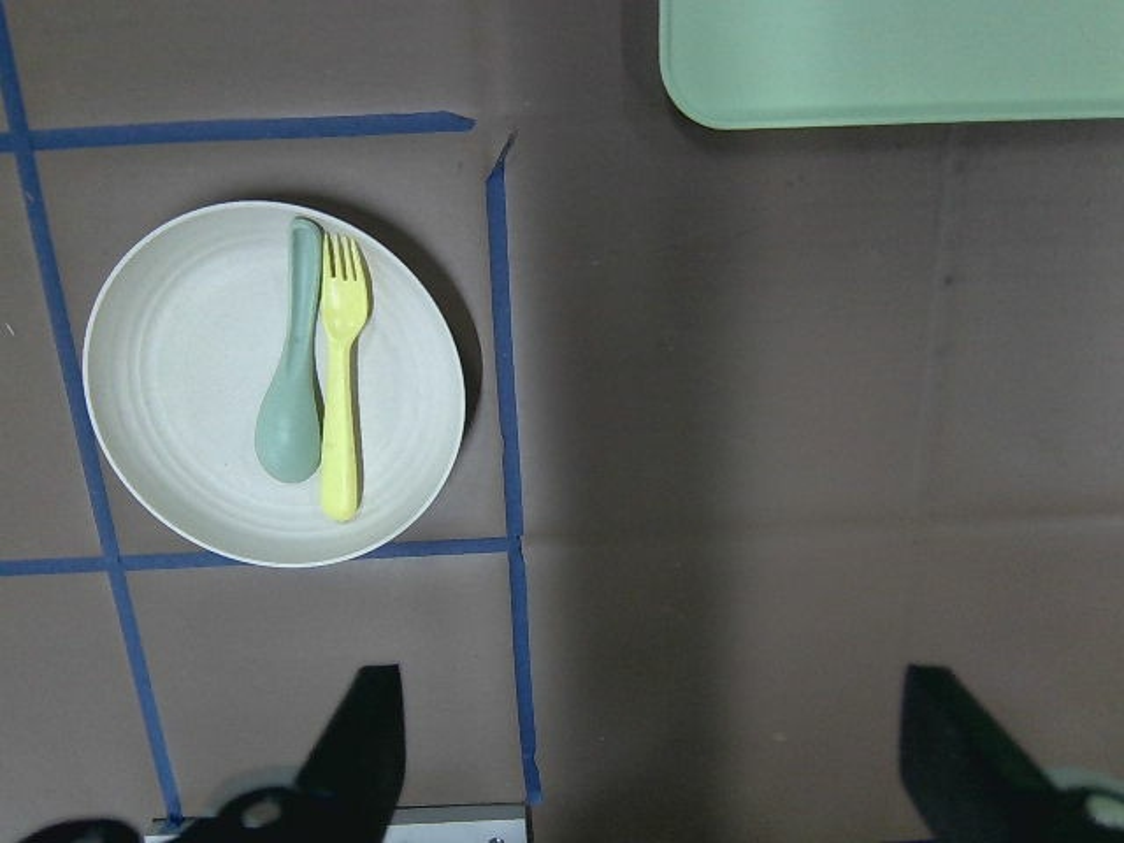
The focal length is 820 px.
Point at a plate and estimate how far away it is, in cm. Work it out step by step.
Position in the image: (185, 334)
Opposite edges: (134, 246), (411, 523)
Size in pixels = sqrt((411 - 134)^2 + (523 - 246)^2) = 392 px
Real size: about 20.5 cm
Depth = focal length * real size / size in pixels = 820 * 20.5 / 392 = 42.9 cm
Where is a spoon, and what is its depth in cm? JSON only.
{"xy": [287, 434], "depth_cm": 45.9}
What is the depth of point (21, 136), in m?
0.419
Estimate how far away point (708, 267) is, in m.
0.448
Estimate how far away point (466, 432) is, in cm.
47.9
